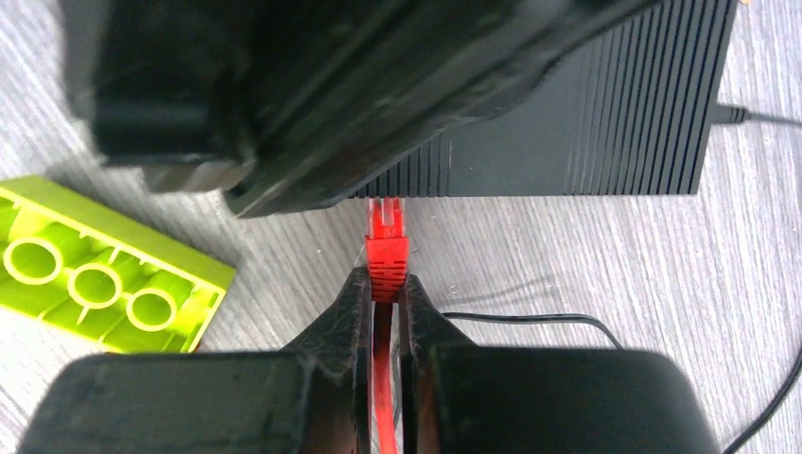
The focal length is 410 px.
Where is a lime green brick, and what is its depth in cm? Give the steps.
Position in the image: (98, 276)
Opposite edges: (71, 332), (123, 215)
Size in the image = √((123 − 71)² + (332 − 215)²) = 128 px
Real size ≈ 3.6 cm
Distance from the camera = focal length × real size ÷ size in the image = 410 × 3.6 ÷ 128 = 11.5 cm
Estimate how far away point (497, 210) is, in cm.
15.4
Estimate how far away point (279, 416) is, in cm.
3.1
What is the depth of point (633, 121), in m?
0.125
